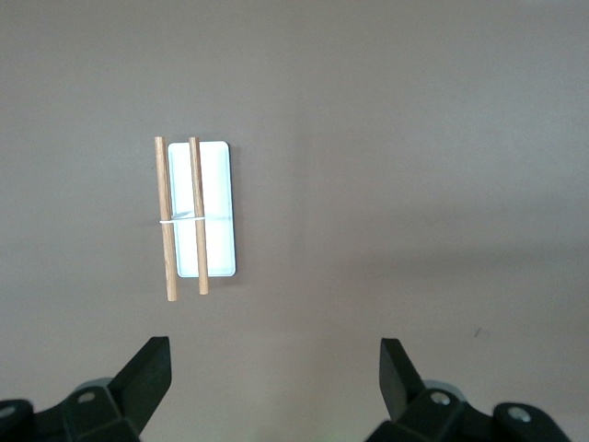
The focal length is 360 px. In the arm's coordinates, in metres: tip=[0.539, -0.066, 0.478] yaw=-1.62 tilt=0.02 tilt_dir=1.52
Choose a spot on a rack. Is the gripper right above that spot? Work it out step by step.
Rack: pixel (203, 208)
Going straight down, the gripper lands at: (298, 235)
Error right in the image: about -0.152 m
Error up in the image: about 0.054 m
Image right, in the arm's axes = (cos(yaw), sin(yaw)) = (cos(-1.62), sin(-1.62)) = (-0.049, -0.999)
Image up, in the arm's axes = (-sin(yaw), cos(yaw)) = (0.999, -0.049)
Move = error right * image right + error up * image up = -0.152 * (-0.049, -0.999) + 0.054 * (0.999, -0.049) = (0.061, 0.149) m
Goal = tip + move = (0.539, -0.066) + (0.061, 0.149) = (0.600, 0.083) m
Distance to move = sqrt(0.061^2 + 0.149^2) = 0.161 m
Lined up (within 0.02 m)? 0.161 >= 0.02, so no
